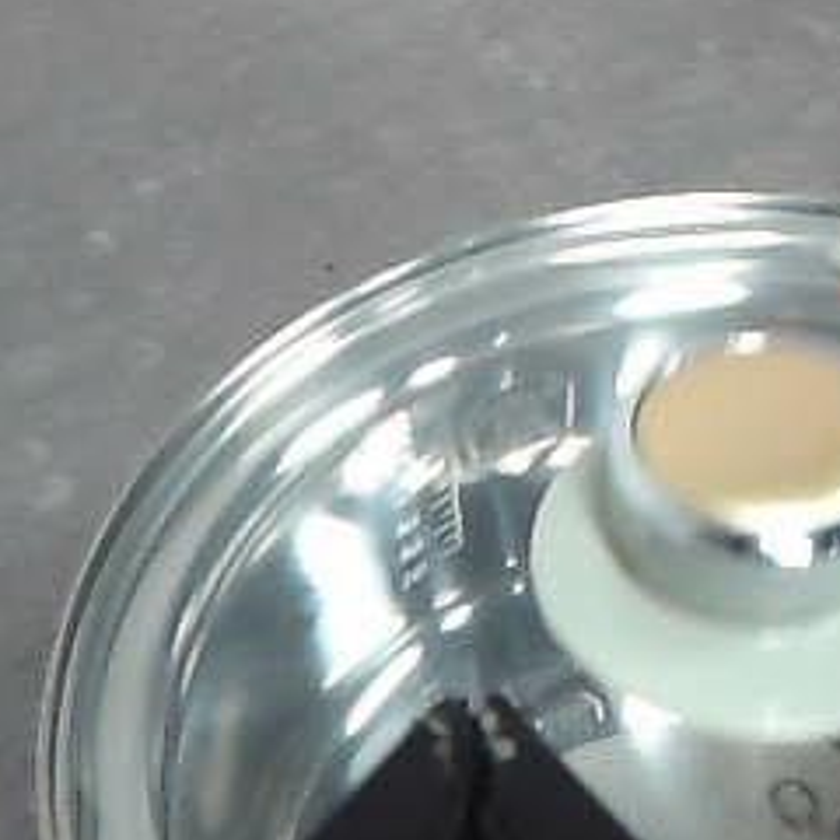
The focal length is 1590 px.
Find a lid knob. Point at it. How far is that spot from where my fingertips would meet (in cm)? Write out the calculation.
Where the fingertips would meet: pixel (469, 750), depth ≈ 13.3 cm
Lid knob: pixel (761, 470), depth ≈ 22.7 cm
Ahead = object depth - fingertip depth = 22.7 - 13.3 = 9.4 cm
Right of the fingertips ≈ 4.2 cm
Down from the fingertips ≈ -2.1 cm
Distance = √(ahead² + right² + down²) = √(9.4² + 4.2² + (-2.1)²) = 10.5 cm
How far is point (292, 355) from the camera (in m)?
0.327
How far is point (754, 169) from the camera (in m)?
0.591
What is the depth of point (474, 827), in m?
0.109
